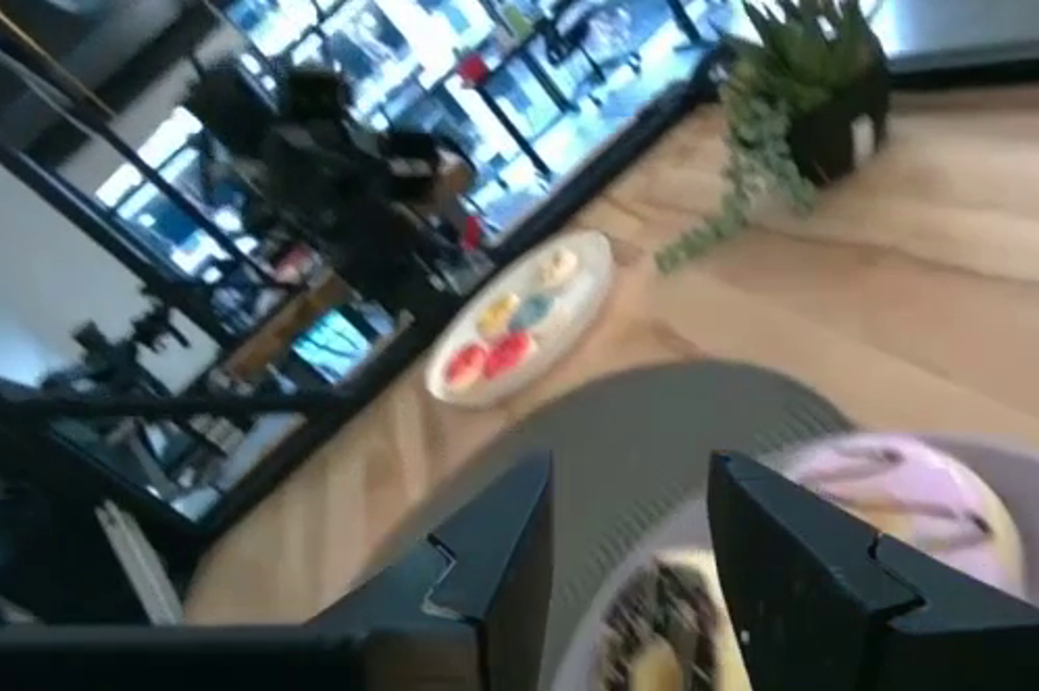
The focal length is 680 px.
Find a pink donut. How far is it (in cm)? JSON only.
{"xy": [890, 479], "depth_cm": 20.8}
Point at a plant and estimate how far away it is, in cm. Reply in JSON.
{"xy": [817, 50], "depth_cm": 36.9}
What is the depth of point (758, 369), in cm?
34.9
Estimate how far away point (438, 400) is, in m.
0.600
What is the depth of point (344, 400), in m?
0.718
